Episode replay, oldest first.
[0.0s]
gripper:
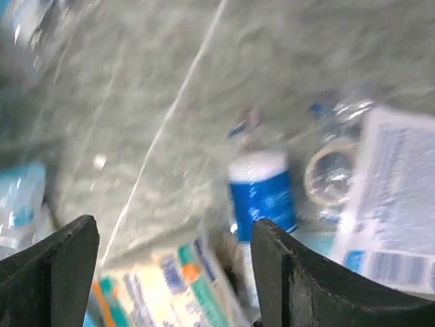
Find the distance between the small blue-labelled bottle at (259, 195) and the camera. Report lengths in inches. 7.8 in.
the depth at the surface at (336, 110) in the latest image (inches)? 8.7 in.
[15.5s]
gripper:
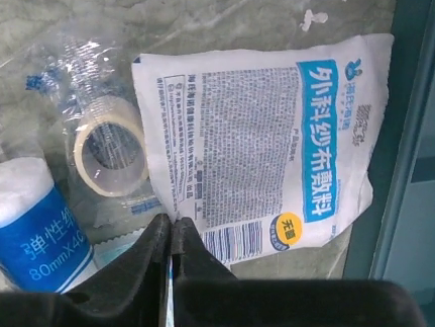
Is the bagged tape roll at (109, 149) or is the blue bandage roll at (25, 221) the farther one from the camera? The bagged tape roll.
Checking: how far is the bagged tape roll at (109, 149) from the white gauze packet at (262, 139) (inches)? 2.4 in.
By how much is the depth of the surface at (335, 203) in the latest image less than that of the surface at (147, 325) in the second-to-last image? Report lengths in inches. 1.7 in.
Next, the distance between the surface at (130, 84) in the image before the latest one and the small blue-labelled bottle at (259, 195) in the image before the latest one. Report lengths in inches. 4.0 in.
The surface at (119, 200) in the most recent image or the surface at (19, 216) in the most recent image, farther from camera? The surface at (119, 200) in the most recent image.
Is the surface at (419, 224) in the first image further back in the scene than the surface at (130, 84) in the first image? Nope.
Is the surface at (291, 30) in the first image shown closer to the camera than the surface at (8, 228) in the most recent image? Nope.
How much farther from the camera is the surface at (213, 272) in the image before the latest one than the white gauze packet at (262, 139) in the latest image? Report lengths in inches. 2.0 in.
